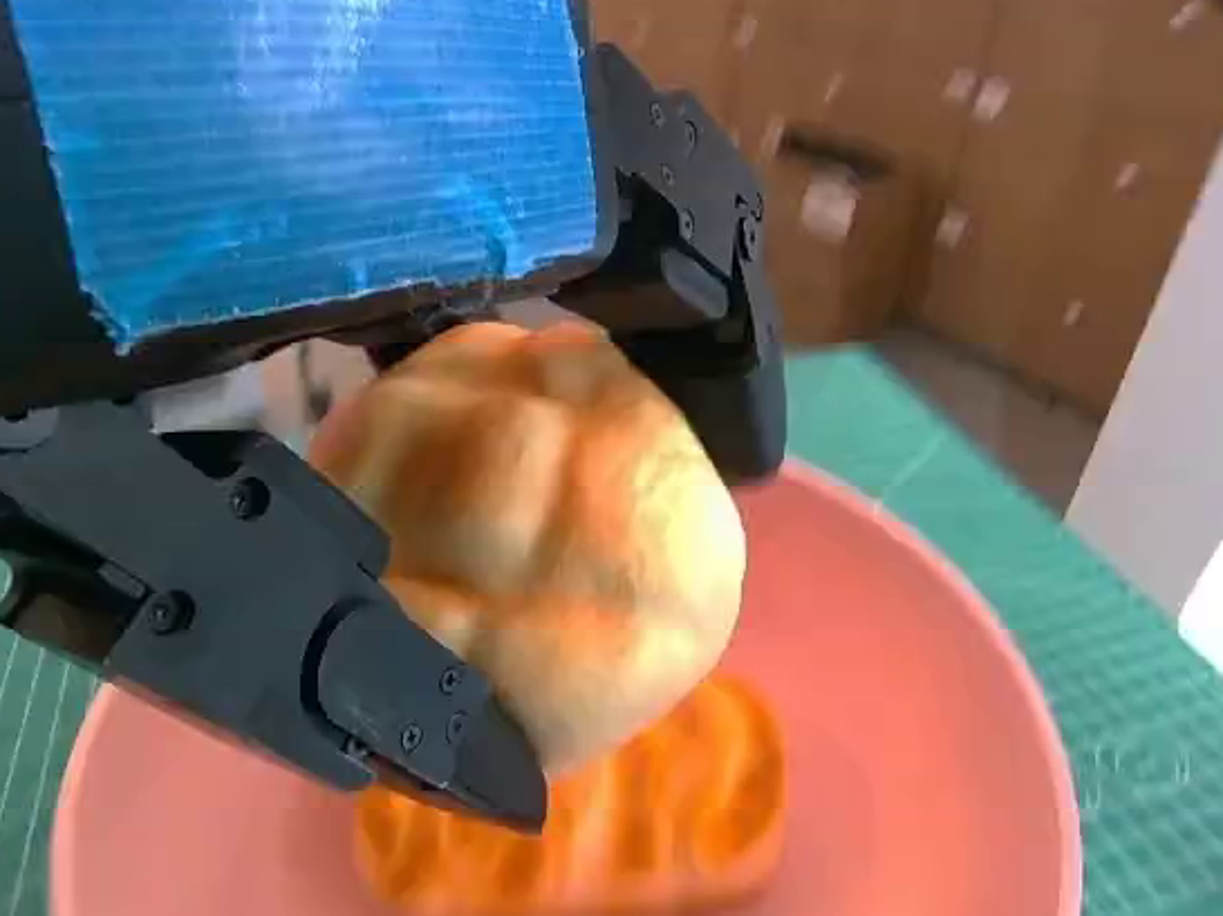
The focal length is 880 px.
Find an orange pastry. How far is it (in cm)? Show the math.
Location: (641, 829)
Endpoints: (387, 902), (785, 767)
Span in pixels = √((785 - 387)² + (902 - 767)²) = 420 px
Real span ≈ 9.7 cm
Depth = focal length × real span / span in pixels = 880 × 9.7 / 420 = 20.3 cm
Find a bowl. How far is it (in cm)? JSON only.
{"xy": [932, 776], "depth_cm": 19.7}
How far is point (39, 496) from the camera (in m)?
0.067
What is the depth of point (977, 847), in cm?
17.5
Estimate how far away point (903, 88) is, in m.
1.710
